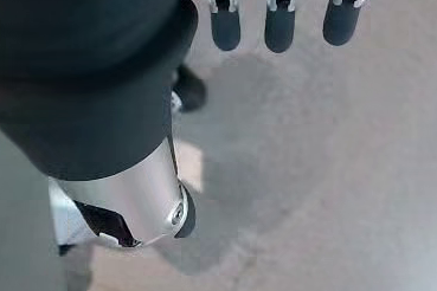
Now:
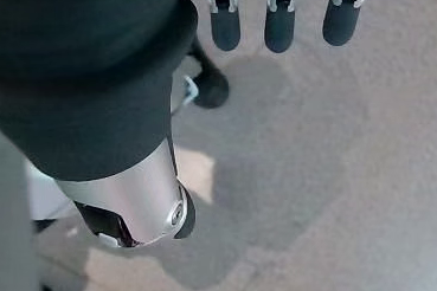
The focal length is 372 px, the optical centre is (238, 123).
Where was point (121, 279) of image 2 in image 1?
[120, 276]
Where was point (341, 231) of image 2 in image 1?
[327, 215]
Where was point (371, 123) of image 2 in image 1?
[348, 112]
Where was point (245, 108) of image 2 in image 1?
[228, 104]
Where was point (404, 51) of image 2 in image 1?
[375, 41]
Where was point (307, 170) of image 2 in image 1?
[291, 160]
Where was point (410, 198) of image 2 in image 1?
[389, 180]
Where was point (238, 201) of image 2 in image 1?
[227, 194]
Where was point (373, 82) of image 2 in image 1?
[348, 72]
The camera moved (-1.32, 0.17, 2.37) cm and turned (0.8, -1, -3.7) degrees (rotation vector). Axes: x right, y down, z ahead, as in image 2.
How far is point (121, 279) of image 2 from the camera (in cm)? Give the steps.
In image 1: (120, 276)
Lens distortion: small
With the camera's turn undone = (120, 276) rotated by (-0.8, 1, 3.7) degrees = (117, 273)
Shift in y = 273 − 279 = -6 px, too small to triangulate
Depth ≈ 54.8 cm
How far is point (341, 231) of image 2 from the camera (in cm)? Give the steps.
In image 1: (327, 215)
Lens distortion: small
With the camera's turn undone = (327, 215) rotated by (-0.8, 1, 3.7) degrees = (328, 227)
Shift in x = 328 − 341 = -13 px
Pixels from centre = 328 − 238 = 90 px
Depth = (focal length × move right − pixels from centre × move ahead) / shift = (372 × (-1.32) − 90 × 2.37) / (-13) = (-491.04 − 213.3) / (-13) = -704.34 / (-13) = 54.2 cm
